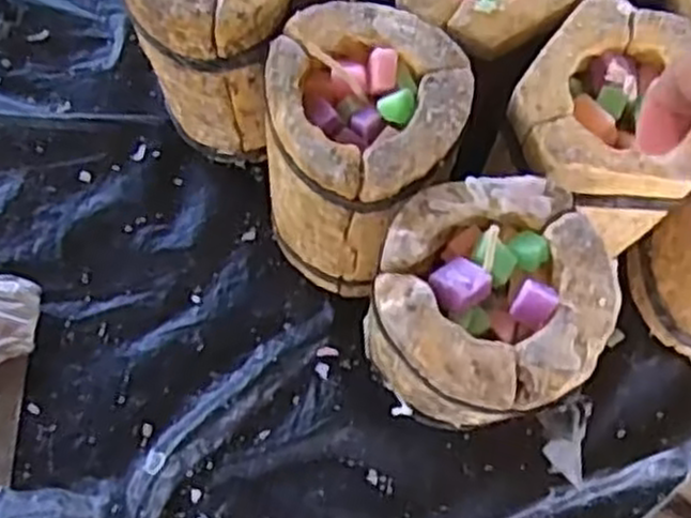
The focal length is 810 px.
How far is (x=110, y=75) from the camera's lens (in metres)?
0.518

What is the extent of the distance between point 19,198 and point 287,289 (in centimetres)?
17.3

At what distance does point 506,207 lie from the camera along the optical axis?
33.5 centimetres

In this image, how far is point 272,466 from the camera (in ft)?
1.473

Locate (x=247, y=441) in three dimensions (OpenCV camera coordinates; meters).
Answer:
(-0.054, 0.098, 0.451)

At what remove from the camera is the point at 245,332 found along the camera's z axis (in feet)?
1.542

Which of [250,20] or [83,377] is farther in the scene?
[83,377]

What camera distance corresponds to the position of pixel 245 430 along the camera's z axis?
0.452 meters

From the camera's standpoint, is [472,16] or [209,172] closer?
[472,16]

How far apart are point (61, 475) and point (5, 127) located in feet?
0.694

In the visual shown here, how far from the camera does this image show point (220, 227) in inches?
19.18

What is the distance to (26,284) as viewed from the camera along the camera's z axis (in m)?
0.462

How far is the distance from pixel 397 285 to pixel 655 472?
21.0cm

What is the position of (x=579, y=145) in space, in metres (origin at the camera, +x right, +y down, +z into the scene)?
(0.099, -0.049, 0.345)

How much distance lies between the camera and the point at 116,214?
19.03 inches

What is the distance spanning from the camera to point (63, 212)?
48.0 cm

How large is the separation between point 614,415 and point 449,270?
0.586ft

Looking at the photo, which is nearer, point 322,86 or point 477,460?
point 322,86

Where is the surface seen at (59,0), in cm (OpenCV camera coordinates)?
(-19.4, -17.5, 52.7)

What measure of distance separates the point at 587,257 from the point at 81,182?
1.009 ft

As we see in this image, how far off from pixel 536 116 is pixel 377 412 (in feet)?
0.626
